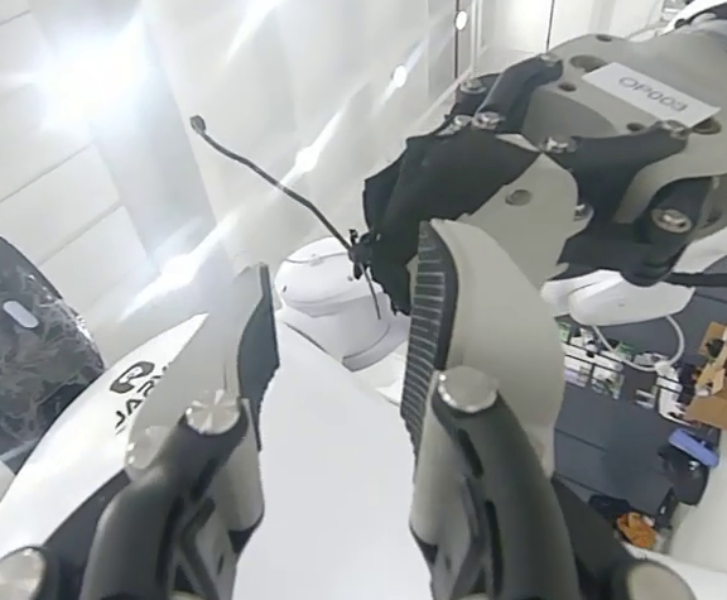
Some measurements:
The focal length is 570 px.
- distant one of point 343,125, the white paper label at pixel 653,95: Point 343,125.
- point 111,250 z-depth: 469 centimetres.
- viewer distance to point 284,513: 34 centimetres.
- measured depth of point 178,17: 433 centimetres.
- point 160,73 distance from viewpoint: 446 centimetres.
